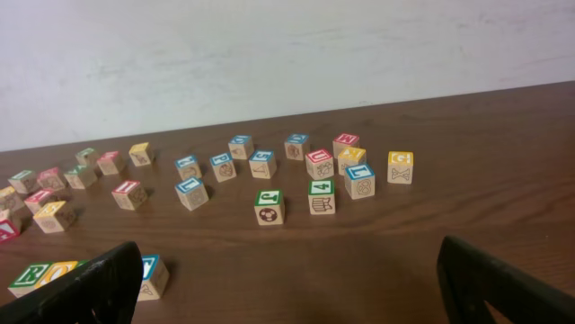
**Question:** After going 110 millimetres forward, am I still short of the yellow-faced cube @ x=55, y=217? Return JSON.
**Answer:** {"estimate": true}

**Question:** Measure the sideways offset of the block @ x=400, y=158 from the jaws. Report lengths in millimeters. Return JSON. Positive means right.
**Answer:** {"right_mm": 146}

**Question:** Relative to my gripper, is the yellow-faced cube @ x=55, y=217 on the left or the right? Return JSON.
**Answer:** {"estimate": "left"}

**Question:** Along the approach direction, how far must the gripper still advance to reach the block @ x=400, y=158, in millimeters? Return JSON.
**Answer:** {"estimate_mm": 269}

